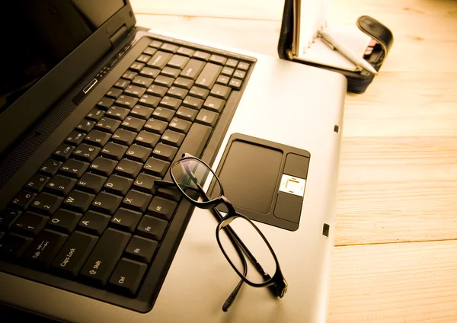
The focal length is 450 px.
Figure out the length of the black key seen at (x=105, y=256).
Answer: 39 mm
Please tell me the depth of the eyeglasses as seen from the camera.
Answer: 317 mm
